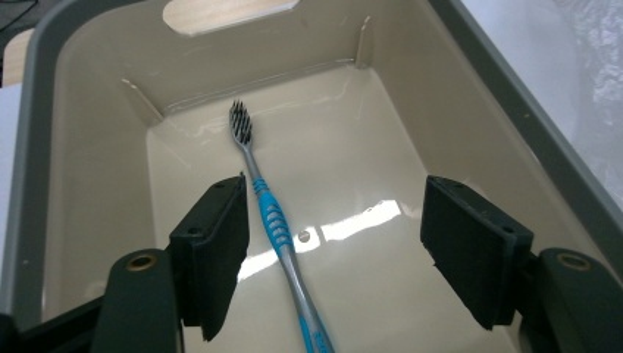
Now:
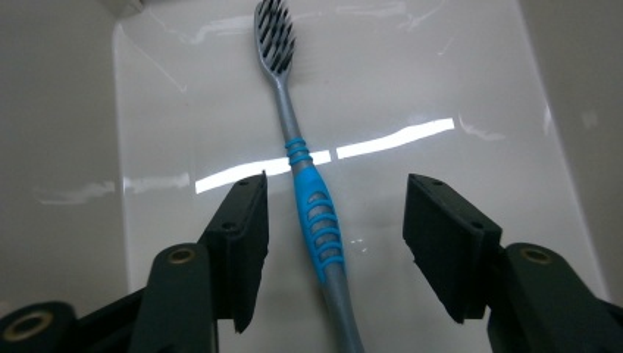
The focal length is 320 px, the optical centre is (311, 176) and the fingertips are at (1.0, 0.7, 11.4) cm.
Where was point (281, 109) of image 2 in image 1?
[248, 163]
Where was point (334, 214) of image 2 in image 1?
[283, 216]
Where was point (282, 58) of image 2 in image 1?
[246, 134]
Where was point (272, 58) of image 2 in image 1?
[240, 135]
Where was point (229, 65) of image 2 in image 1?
[217, 145]
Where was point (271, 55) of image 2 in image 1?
[239, 134]
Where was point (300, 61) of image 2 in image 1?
[258, 136]
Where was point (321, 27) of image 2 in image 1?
[269, 116]
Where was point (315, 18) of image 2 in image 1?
[266, 112]
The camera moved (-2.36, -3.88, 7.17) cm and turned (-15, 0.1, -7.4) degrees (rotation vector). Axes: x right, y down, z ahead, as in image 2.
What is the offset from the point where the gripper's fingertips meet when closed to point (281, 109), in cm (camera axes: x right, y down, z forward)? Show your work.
Match in image 1: (248, 163)
Lens distortion: small
With the camera's turn undone = (248, 163) rotated by (15, -0.1, 7.4) degrees = (252, 68)
Shift in y = 68 - 109 = -41 px
Pixels from centre = 68 - 176 = -108 px
Depth = (focal length * move down - pixels from centre * move ahead) / shift = (320 * (-3.88) - (-108) * 7.17) / (-41) = (-1241.6 - (-774.36)) / (-41) = -467.24 / (-41) = 11.4 cm
Right of the camera = (x - centre x) * depth / focal length = (281 - 311) * 11.4 / 320 = -1.1 cm
Down from the camera = (y - centre y) * depth / focal length = (109 - 176) * 11.4 / 320 = -2.4 cm
From the fingertips = (right, down, depth) - fingertips = (-1.1, -2.4, 11.4) - (1.0, 0.7, 11.4) = (-2.1, -3.1, 0.0) cm
Between the fingers? no
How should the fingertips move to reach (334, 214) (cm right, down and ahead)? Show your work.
Match in image 1: (283, 216)
Lens distortion: small
With the camera's turn undone = (283, 216) rotated by (15, -0.1, 7.4) degrees = (283, 128)
Shift in y = 128 - 214 = -86 px
Pixels from centre = 128 - 176 = -48 px
Depth = (focal length * move down - pixels from centre * move ahead) / shift = (320 * (-3.88) - (-48) * 7.17) / (-86) = (-1241.6 - (-344.16)) / (-86) = -897.44 / (-86) = 10.4 cm
Right of the camera = (x - centre x) * depth / focal length = (334 - 311) * 10.4 / 320 = 0.7 cm
Down from the camera = (y - centre y) * depth / focal length = (214 - 176) * 10.4 / 320 = 1.2 cm
From the fingertips = (right, down, depth) - fingertips = (0.7, 1.2, 10.4) - (1.0, 0.7, 11.4) = (-0.3, 0.5, -1.0) cm
Between the fingers? yes
